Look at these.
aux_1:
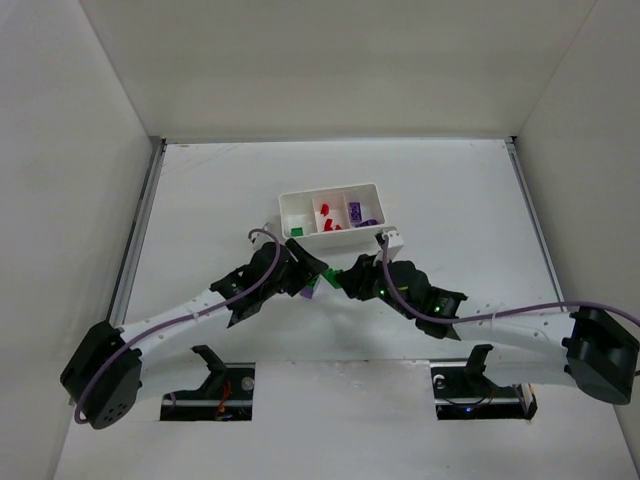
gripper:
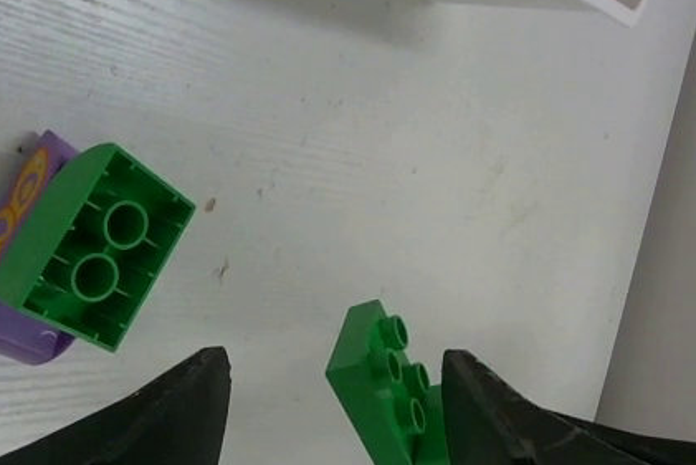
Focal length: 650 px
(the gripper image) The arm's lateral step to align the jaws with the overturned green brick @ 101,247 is six centimetres left.
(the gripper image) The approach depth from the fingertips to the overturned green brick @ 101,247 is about three centimetres.
